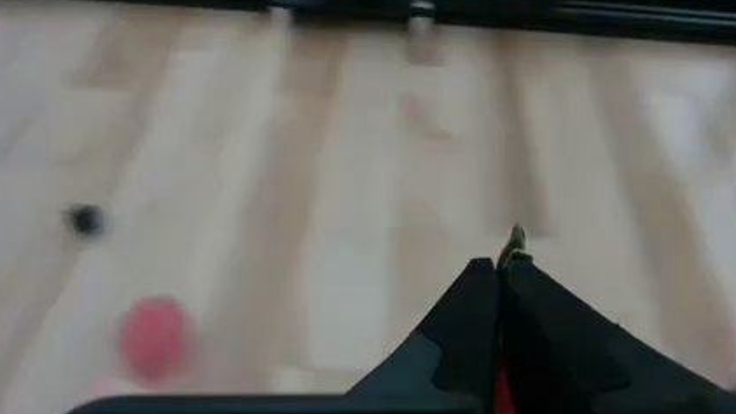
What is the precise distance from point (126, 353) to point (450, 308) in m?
0.201

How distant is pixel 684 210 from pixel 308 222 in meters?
0.222

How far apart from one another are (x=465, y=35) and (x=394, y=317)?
0.261 metres

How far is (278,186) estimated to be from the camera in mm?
336

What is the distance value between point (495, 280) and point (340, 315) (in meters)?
0.195

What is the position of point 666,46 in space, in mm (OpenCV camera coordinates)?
(250, -134, 439)

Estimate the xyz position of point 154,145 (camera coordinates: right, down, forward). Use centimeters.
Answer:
(-12.7, -3.7, 35.8)

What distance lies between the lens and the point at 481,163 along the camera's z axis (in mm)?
347

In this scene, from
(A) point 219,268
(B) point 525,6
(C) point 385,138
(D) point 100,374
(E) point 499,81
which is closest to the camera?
(D) point 100,374

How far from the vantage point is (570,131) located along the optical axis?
1.206ft

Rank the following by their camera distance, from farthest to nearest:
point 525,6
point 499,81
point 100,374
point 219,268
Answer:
point 525,6 → point 499,81 → point 219,268 → point 100,374

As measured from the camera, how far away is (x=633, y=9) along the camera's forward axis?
44.4cm

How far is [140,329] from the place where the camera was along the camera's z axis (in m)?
0.250

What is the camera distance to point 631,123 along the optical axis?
0.373 meters

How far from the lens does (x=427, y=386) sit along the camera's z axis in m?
0.060

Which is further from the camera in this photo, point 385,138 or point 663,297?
point 385,138

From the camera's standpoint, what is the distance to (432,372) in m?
0.063

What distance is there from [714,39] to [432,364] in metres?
0.498

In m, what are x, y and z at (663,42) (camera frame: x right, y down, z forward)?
(0.249, -0.138, 0.443)

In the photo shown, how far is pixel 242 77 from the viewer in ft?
1.328

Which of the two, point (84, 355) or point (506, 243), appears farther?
point (506, 243)

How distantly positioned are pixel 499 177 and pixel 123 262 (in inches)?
8.28

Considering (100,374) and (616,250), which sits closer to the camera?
(100,374)
